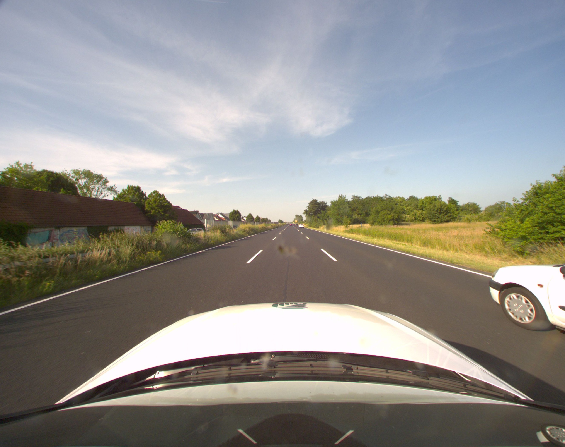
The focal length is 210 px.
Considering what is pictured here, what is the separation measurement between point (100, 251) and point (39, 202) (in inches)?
1020

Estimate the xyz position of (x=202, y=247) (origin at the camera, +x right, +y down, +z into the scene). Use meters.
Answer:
(-5.34, 1.57, 13.42)

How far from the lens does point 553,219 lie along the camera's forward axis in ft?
32.2

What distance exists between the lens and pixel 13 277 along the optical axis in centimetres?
488

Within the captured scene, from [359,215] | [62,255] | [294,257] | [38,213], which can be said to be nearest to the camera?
[62,255]

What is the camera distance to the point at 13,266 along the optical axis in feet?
16.6

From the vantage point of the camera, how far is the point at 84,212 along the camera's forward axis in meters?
27.2

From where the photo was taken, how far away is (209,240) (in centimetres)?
1563

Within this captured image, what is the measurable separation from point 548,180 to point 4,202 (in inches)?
1619

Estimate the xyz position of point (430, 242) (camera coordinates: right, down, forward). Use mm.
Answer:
(10928, 1522, 16084)

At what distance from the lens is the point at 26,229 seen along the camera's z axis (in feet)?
65.2

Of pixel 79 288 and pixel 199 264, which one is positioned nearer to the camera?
pixel 79 288

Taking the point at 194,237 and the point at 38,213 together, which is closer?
the point at 194,237

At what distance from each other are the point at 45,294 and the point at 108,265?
1.90 meters

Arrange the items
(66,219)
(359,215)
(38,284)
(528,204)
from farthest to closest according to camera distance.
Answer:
1. (359,215)
2. (66,219)
3. (528,204)
4. (38,284)

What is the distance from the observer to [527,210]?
36.8ft

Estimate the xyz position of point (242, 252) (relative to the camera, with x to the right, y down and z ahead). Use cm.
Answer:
(-239, 163, 1162)

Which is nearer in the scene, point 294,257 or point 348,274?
point 348,274

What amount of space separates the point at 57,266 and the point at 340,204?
67.9 metres

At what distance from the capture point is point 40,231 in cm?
2142

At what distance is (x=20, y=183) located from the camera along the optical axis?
4156 cm

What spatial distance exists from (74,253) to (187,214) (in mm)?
52873

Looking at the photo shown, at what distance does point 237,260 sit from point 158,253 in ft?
11.1
